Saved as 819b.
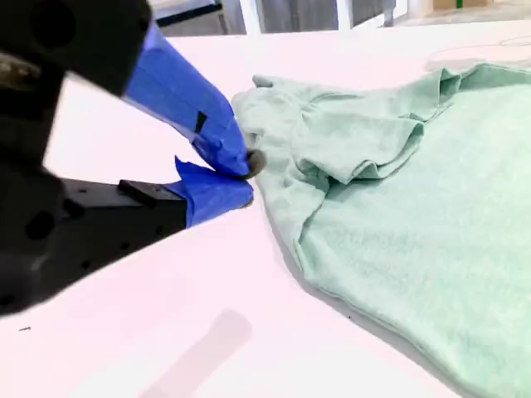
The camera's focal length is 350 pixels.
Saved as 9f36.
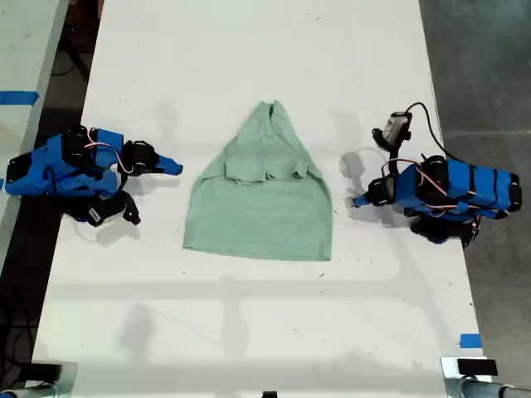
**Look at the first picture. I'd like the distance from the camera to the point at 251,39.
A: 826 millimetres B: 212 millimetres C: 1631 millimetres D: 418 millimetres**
D

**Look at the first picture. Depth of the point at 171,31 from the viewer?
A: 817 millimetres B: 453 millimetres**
A

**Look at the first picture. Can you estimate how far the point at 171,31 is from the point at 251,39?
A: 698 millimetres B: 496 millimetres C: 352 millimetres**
B

